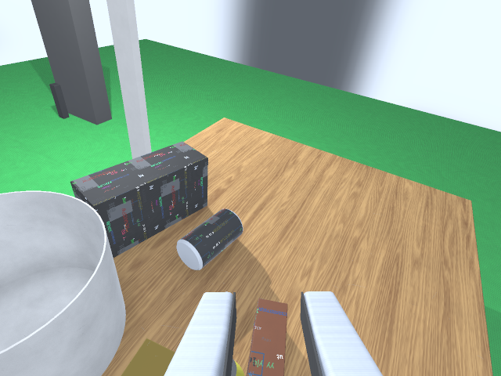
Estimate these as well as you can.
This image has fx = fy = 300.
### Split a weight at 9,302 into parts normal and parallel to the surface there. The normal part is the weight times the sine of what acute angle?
90 degrees

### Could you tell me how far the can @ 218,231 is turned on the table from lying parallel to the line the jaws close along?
53 degrees

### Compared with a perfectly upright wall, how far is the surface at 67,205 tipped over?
0 degrees

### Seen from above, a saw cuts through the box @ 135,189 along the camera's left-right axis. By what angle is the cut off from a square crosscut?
38 degrees

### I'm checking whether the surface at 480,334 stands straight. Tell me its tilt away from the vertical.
90 degrees

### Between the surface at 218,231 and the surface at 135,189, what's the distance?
6.4 in

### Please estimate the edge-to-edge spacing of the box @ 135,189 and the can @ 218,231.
2.6 in

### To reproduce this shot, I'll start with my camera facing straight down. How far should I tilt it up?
53 degrees

